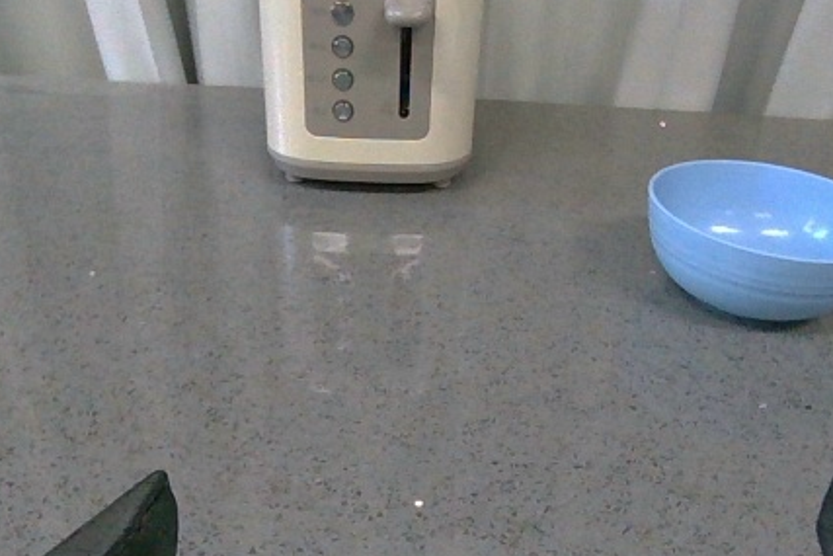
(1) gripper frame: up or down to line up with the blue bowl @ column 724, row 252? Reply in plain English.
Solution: For pointing at the blue bowl @ column 724, row 252, the required vertical shift in the end effector's frame is down.
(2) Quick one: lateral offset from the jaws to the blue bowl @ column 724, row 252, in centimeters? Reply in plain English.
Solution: To be in line with the blue bowl @ column 724, row 252, the fingertips should slide 14.4 centimeters to the right.
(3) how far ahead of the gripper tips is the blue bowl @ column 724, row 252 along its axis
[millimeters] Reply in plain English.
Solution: Ignoring sideways offset, the blue bowl @ column 724, row 252 is ahead of the fingertips along the gripper's axis by 273 millimeters.
